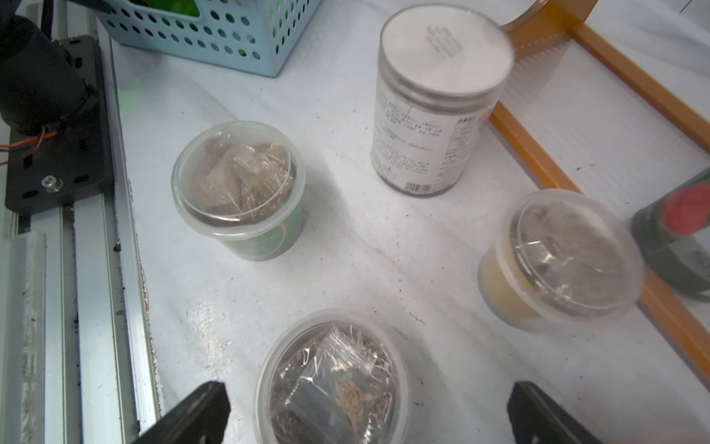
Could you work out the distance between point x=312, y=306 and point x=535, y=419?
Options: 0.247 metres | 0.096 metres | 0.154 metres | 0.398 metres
0.154 metres
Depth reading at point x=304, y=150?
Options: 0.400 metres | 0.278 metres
0.278 metres
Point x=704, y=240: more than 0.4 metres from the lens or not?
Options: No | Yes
No
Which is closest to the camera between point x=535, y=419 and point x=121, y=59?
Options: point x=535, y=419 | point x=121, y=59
point x=535, y=419
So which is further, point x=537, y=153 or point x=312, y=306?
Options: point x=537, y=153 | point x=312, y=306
point x=537, y=153
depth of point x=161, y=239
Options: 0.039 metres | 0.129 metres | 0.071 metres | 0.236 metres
0.236 metres
